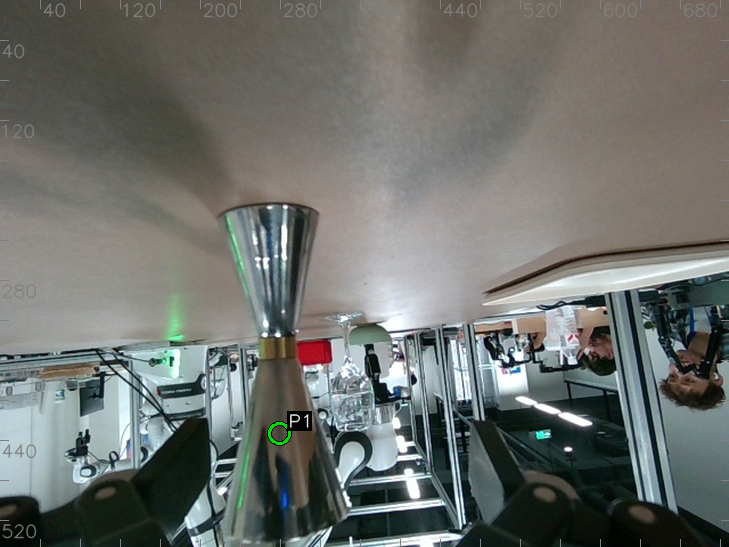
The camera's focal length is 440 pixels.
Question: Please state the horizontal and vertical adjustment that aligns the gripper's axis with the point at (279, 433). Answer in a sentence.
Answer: Pointing the fingers straight at the point at (279, 433) calls for a shift of 2.0 cm to the left and 0.9 cm up.

